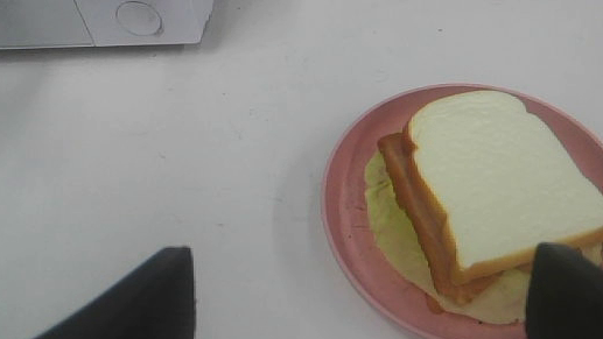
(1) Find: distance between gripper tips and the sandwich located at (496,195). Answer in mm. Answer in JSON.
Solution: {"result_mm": 255}
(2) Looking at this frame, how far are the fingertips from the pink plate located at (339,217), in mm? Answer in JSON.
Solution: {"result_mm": 283}
